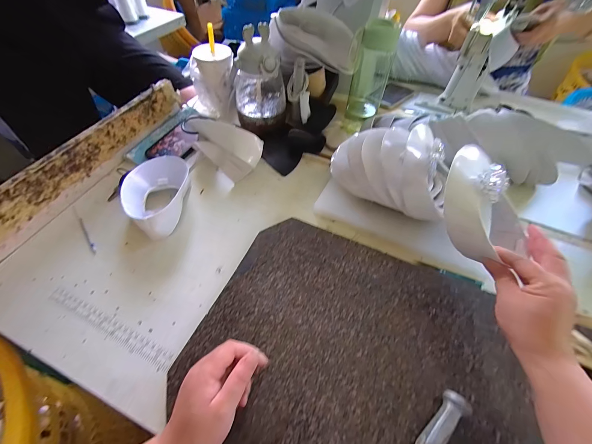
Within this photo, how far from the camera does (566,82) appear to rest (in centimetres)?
130.0

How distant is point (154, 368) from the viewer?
1.145ft

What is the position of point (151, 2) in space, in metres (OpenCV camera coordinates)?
(-0.886, -1.349, 1.641)

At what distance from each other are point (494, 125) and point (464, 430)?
18.93 inches

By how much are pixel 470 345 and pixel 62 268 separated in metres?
0.619

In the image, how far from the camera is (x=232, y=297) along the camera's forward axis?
0.391m

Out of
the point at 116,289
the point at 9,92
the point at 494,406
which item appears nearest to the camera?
the point at 494,406

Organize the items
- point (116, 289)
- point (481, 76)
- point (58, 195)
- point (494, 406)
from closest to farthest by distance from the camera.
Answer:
1. point (494, 406)
2. point (116, 289)
3. point (58, 195)
4. point (481, 76)

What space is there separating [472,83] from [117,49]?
0.941 metres

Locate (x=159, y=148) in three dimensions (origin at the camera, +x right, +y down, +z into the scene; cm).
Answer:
(-29.1, -15.8, 57.2)

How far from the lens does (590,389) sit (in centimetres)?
23.7

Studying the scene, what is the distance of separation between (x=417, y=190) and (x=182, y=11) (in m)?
1.881

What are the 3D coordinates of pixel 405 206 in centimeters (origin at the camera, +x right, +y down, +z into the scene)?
(17.3, -2.5, 42.2)

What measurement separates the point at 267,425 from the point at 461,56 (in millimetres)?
805

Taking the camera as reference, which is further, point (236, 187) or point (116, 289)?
point (236, 187)

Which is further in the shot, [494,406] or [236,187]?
[236,187]

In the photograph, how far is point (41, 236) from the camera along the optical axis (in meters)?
0.461

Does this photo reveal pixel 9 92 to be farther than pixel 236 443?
Yes

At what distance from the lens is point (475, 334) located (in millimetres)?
366

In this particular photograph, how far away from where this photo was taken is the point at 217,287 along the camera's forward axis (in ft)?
1.367

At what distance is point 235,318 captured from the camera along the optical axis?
37.4 centimetres

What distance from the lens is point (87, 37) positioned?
0.673 meters

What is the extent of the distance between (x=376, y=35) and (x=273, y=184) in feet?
1.108
